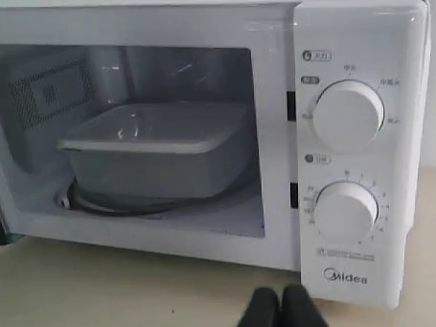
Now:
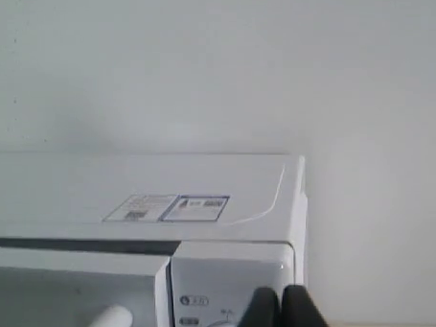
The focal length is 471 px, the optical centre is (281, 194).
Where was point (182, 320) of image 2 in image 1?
[303, 79]
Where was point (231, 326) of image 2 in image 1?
[354, 82]
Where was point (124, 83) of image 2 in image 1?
out of view
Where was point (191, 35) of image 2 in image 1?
out of view
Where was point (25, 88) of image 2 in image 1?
out of view
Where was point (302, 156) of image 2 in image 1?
out of view
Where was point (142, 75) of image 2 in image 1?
out of view
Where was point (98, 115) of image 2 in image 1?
out of view
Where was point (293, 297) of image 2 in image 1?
on the gripper
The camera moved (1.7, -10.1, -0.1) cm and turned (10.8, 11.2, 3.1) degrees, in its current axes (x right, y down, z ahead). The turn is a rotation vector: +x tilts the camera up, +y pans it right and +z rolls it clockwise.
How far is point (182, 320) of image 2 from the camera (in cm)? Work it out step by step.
Match in image 1: (303, 79)
Lens distortion: small
Without the rotation = (303, 79) rotated by (-10.8, -11.2, -3.1) degrees = (207, 171)
Parallax in y = 171 - 320 = -149 px
Pixels from centre = 171 - 194 = -23 px
Depth = (focal length * move down - pixels from centre * move ahead) / parallax = (471 * (-10.1) - (-23) * (-0.1)) / (-149) = (-4757.1 - 2.3) / (-149) = -4759.4 / (-149) = 31.9 cm
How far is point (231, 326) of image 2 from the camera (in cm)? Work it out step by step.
Match in image 1: (354, 82)
Lens distortion: small
Without the rotation = (354, 82) rotated by (-10.8, -11.2, -3.1) degrees = (257, 172)
Parallax in y = 172 - 326 = -154 px
Pixels from centre = 172 - 194 = -22 px
Depth = (focal length * move down - pixels from centre * move ahead) / parallax = (471 * (-10.1) - (-22) * (-0.1)) / (-154) = (-4757.1 - 2.2) / (-154) = -4759.3 / (-154) = 30.9 cm
